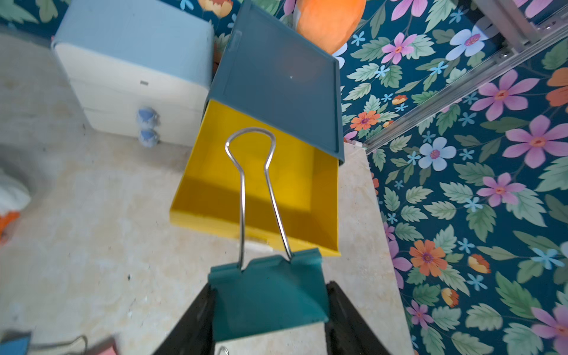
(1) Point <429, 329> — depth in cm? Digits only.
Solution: 52.1
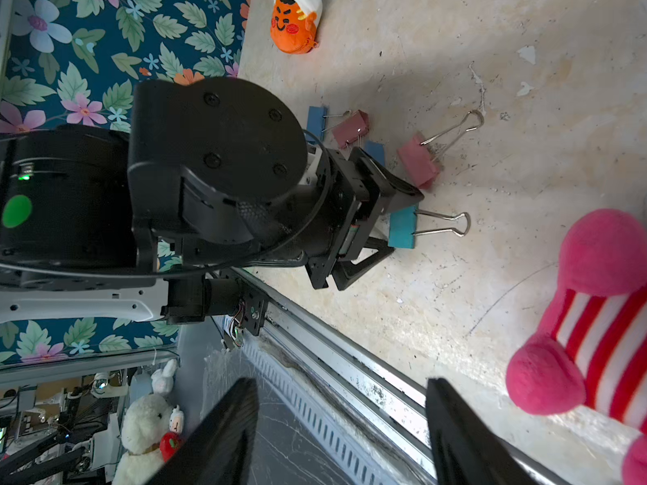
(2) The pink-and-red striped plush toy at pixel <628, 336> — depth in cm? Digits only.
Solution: 12.6
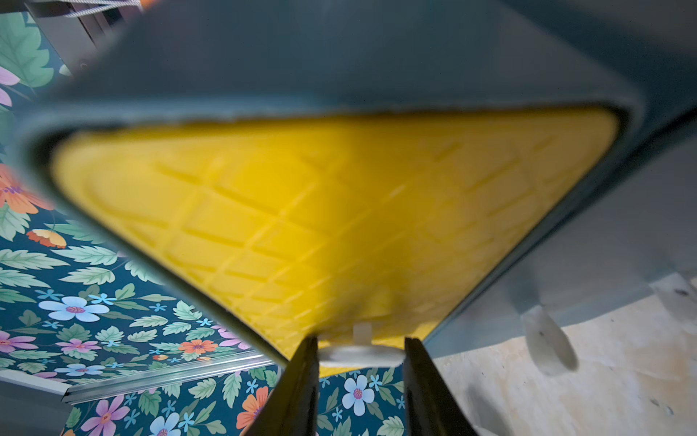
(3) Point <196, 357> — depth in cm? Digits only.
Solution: 68.7
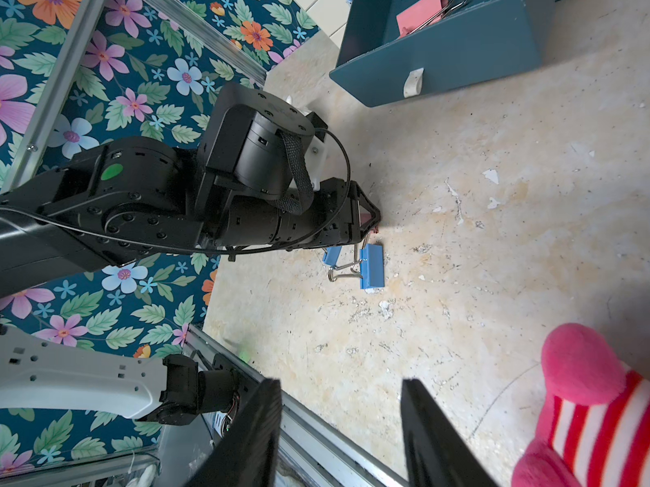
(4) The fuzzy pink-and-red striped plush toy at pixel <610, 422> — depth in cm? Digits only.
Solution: 14.1
